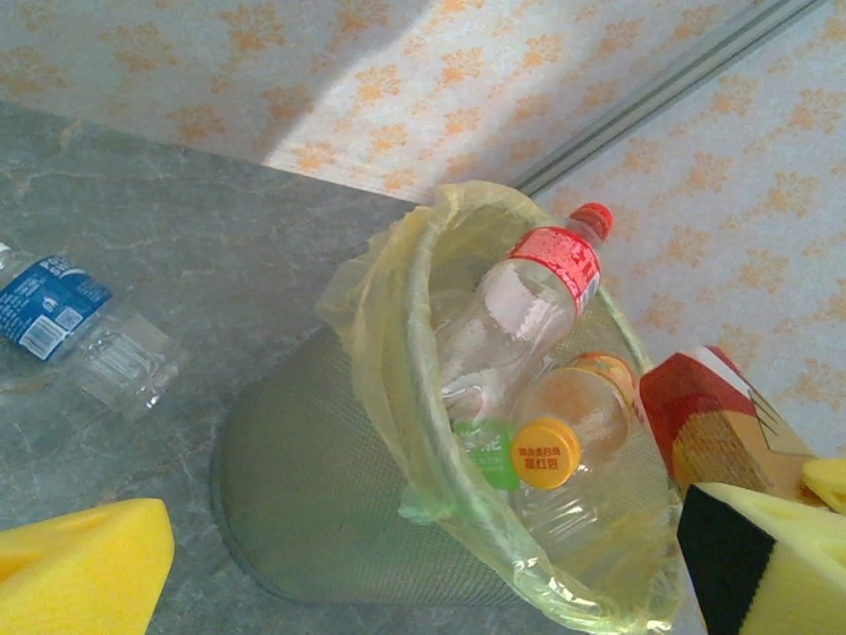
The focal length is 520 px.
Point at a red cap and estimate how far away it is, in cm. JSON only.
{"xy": [594, 218], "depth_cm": 38.8}
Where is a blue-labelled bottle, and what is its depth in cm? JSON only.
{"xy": [53, 308], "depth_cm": 33.9}
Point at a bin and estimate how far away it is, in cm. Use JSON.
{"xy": [332, 491], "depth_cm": 30.0}
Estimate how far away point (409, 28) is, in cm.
49.2
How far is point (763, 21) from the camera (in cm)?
59.8
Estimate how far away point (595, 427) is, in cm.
28.3
